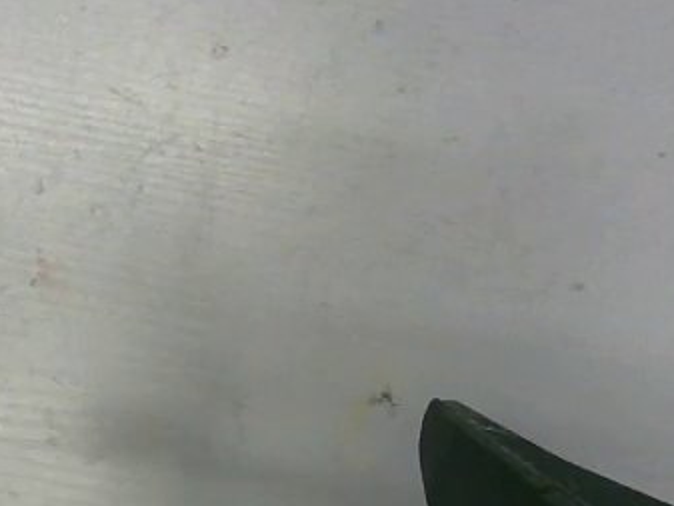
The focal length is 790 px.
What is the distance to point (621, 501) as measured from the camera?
9.8 cm

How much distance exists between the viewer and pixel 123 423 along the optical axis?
0.212 metres

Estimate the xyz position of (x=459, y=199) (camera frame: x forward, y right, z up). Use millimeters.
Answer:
(223, 32, 14)

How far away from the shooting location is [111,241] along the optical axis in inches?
8.36

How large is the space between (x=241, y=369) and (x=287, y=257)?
1.32 inches

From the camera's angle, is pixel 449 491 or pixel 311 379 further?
pixel 311 379

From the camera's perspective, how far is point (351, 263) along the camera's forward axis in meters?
0.219

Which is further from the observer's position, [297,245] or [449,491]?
[297,245]

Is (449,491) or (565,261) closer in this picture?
(449,491)

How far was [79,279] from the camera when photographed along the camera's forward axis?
211 mm

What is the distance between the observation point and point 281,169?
0.218m

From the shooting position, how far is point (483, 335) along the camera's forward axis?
223 mm

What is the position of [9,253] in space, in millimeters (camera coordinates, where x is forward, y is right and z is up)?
(209, -91, 0)

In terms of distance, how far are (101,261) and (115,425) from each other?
0.152 feet

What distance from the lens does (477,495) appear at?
0.122 metres

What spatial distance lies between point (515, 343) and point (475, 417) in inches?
3.64

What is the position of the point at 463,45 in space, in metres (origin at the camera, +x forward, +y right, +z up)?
(0.223, 0.033, 0.055)

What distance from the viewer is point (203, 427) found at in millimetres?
215

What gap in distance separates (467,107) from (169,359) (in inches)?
4.17

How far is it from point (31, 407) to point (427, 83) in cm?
14.1

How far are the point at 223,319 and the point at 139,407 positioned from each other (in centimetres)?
3.4
